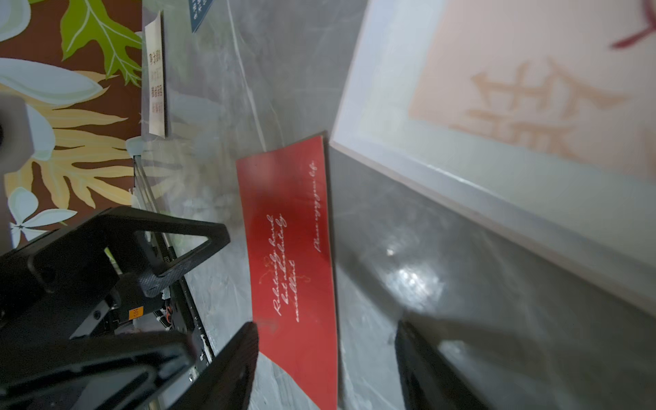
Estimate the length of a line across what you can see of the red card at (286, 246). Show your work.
Real span ≈ 14.5 cm
Edge pixels: (279, 149), (296, 383)
Span in pixels = √((296 − 279)² + (383 − 149)²) = 235 px
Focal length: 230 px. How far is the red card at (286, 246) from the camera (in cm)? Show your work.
Depth = focal length × real span ÷ span in pixels = 230 × 14.5 ÷ 235 = 14.2 cm
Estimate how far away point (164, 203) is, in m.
0.364
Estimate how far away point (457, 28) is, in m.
0.072
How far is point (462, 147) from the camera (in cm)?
7.5
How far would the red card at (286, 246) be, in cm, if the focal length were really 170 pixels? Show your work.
Depth = focal length × real span ÷ span in pixels = 170 × 14.5 ÷ 235 = 10.5 cm
